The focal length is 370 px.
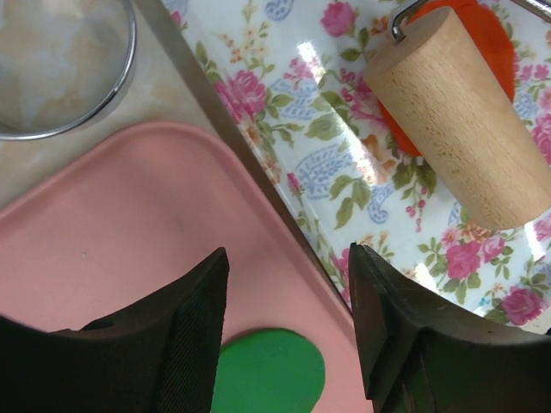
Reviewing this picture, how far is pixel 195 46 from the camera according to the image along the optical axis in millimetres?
140

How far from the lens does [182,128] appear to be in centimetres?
15.0

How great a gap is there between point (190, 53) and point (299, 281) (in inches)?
4.52

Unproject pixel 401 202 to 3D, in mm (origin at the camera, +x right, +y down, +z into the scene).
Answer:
(66, -2, 192)

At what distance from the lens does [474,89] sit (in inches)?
5.37

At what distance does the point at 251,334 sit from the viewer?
0.183 m

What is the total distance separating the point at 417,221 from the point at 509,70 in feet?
0.294

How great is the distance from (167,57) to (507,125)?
0.139 m

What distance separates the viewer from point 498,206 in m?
0.156

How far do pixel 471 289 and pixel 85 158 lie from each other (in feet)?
0.702

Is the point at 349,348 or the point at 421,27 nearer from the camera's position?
the point at 421,27

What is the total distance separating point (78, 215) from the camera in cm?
15.4

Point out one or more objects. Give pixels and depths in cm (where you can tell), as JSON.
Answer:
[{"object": "pink board", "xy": [95, 232], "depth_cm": 15.6}, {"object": "green wrapper", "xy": [271, 374], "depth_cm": 18.8}, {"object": "shiny metal ring", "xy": [127, 73]}]

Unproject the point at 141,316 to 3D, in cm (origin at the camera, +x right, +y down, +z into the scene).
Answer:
(-2.9, 2.4, 8.1)

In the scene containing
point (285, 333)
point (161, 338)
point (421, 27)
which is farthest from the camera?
point (285, 333)

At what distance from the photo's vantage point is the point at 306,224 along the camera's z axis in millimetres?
166

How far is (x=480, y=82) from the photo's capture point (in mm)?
137

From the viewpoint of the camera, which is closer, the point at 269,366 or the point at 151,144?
the point at 151,144
